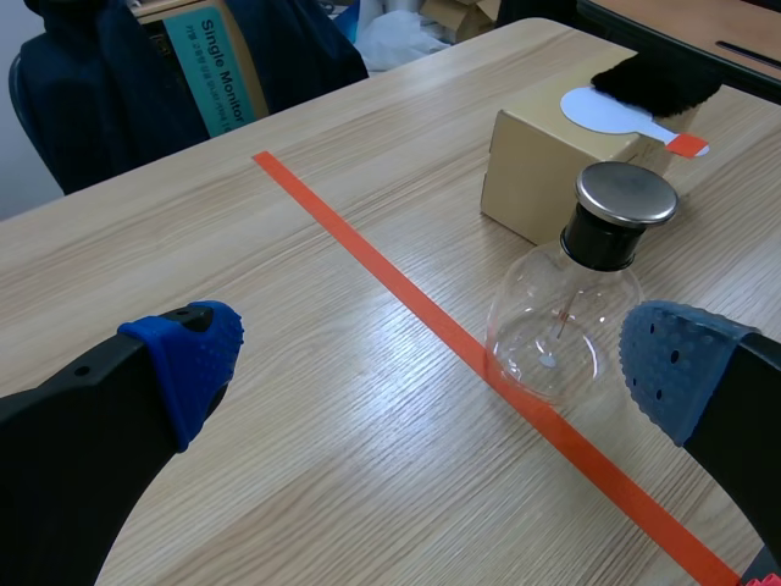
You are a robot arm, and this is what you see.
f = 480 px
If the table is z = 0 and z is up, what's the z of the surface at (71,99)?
~40 millimeters.
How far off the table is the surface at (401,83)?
~0 millimeters.
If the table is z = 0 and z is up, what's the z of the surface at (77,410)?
~236 millimeters.
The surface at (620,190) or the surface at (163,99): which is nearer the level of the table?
The surface at (163,99).
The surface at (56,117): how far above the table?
~25 millimeters.
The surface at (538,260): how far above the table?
~86 millimeters.
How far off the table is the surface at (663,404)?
~214 millimeters.
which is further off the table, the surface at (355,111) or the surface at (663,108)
The surface at (663,108).
